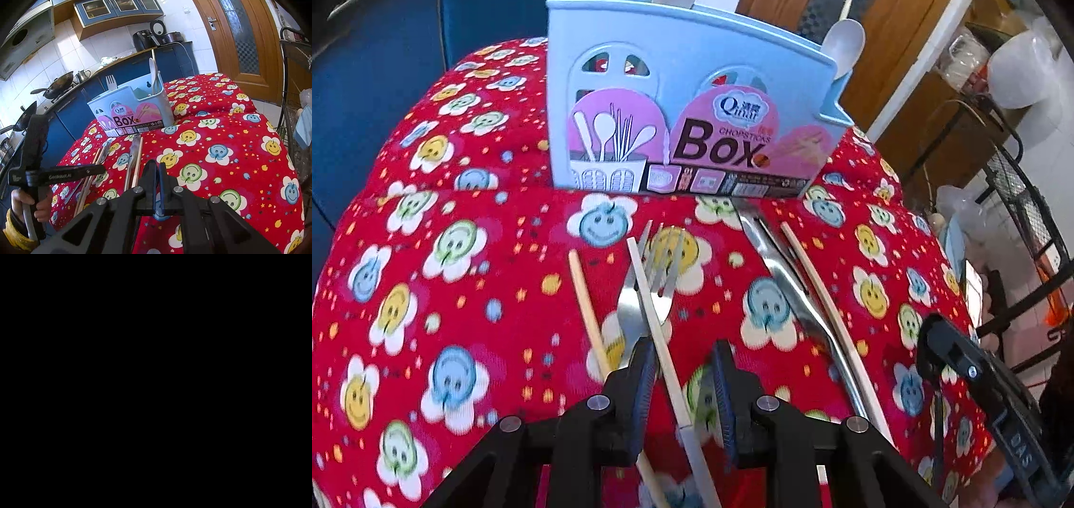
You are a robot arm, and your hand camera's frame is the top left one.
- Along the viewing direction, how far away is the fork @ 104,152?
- 9.9 inches
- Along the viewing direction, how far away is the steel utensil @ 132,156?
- 8.0 inches
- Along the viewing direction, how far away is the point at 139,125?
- 10.1 inches
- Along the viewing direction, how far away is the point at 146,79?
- 9.7 inches
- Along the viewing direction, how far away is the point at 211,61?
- 46.0 inches
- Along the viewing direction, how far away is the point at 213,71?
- 48.8 inches
